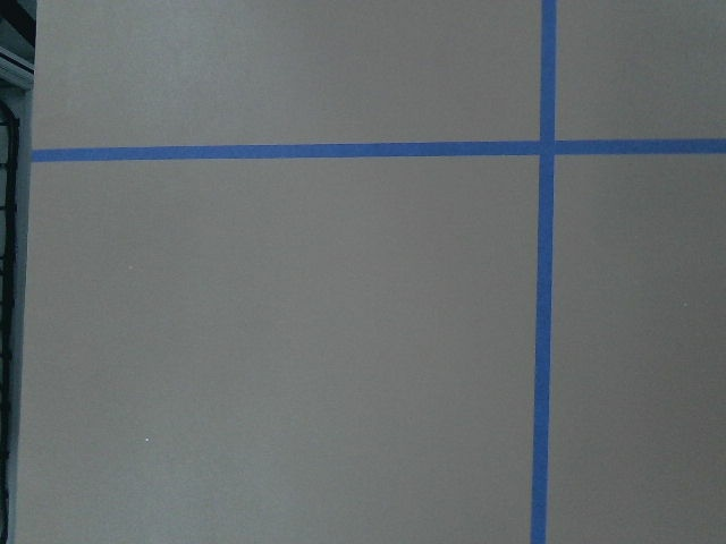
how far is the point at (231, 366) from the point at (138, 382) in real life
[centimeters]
7.5 centimetres.

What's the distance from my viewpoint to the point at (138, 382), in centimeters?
40.3 centimetres.

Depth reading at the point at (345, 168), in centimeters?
38.5 centimetres.

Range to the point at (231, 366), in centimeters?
39.4 centimetres.

